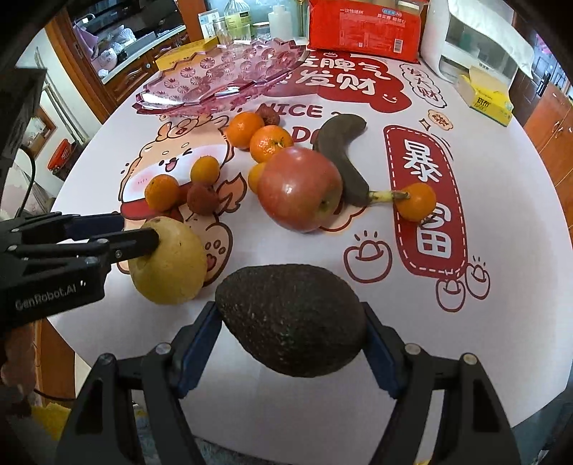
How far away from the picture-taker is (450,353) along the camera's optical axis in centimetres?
14.1

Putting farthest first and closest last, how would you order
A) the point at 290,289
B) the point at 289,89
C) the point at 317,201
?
the point at 289,89 → the point at 317,201 → the point at 290,289

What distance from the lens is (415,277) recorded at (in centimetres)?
17.0

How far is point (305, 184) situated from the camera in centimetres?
14.2

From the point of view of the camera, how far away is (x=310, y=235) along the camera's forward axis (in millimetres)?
192

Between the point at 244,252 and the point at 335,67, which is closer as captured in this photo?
the point at 244,252

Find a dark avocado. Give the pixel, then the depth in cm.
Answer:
[292,318], 8.3 cm

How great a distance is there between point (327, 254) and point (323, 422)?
145 mm

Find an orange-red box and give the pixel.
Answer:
(363, 26)

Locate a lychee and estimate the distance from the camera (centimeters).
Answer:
[202,198], 18.7 centimeters

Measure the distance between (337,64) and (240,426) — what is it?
57.9 cm

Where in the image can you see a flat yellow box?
(186, 52)

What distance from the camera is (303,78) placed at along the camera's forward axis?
0.302 m

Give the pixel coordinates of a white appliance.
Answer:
[476,47]

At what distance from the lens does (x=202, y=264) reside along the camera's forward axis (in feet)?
0.506

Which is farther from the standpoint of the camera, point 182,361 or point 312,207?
point 312,207

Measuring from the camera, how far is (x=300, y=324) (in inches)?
3.19

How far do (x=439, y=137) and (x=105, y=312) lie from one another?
0.493 metres

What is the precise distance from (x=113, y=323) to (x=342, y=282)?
9.38 inches

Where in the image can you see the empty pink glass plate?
(221, 78)

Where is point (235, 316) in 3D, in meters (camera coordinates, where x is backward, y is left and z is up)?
(-0.096, 0.024, -0.033)

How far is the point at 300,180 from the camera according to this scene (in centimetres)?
14.3

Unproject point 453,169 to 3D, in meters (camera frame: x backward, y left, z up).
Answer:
(-0.212, -0.217, 0.101)
